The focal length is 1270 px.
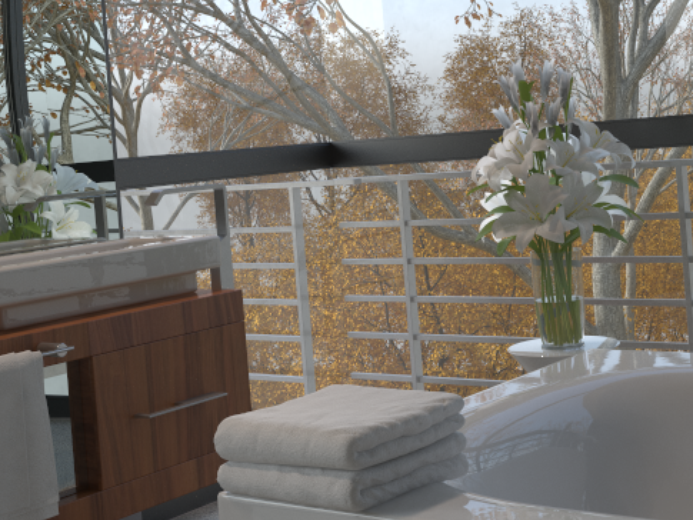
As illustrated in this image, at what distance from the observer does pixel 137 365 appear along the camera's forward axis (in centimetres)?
318

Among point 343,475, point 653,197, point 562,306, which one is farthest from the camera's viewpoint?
point 653,197

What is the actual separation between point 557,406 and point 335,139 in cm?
1474

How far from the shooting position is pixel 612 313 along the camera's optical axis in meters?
16.2

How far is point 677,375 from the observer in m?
2.87

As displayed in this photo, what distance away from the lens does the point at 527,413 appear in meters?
2.70

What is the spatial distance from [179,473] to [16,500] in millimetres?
551

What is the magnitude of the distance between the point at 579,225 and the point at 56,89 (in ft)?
4.87

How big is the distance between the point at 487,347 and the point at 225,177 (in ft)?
105

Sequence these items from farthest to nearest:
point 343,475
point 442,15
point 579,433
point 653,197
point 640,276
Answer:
1. point 640,276
2. point 653,197
3. point 442,15
4. point 579,433
5. point 343,475

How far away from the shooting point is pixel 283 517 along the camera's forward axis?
2.14 m

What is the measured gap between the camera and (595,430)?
2.77m

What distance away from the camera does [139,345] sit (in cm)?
319

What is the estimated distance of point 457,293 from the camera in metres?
42.3

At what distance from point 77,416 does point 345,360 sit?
37189 millimetres

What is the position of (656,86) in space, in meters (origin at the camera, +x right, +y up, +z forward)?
(1.39, 0.77, 5.55)

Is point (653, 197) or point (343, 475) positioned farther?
point (653, 197)

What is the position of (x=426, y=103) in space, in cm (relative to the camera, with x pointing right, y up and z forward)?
(42, 83, 669)

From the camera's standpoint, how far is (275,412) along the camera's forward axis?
223 cm

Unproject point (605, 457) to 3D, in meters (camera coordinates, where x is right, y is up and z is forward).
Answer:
(0.56, -0.43, 2.76)

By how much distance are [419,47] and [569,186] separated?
3519mm

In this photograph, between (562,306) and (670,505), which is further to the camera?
(562,306)
